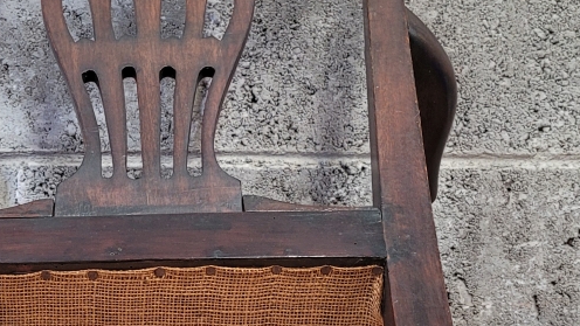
Prompt: How far back from the lens is the mahogany chair frame near (x=160, y=228)? Tell me briefly.
Response: Around 1.16 m.

Prompt: How far back from the lens is the scroll arm rest near (x=430, y=97)? Tell me briefly.
Response: Around 1.33 m.

Prompt: How far back from the lens is the point at (x=540, y=297)? Tell me briefly.
Response: Around 1.62 m.

Prompt: How far back from the lens is the point at (x=19, y=297)? Tell me briefly.
Response: Around 1.16 m.

Prompt: How far back from the lens is the point at (x=405, y=158)? Tell me briefly.
Response: Around 1.18 m.

Prompt: How far back from the lens is the point at (x=319, y=131)? Tell me briefly.
Response: Around 1.59 m.

Prompt: distance from the mahogany chair frame near (x=160, y=228) to the point at (x=405, y=158)? Tell me briefly.
Response: Close to 0.22 m.

Prompt: how far between the scroll arm rest near (x=430, y=97) and the point at (x=319, y=131)
Answer in a sentence.
Response: That's roughly 0.27 m.

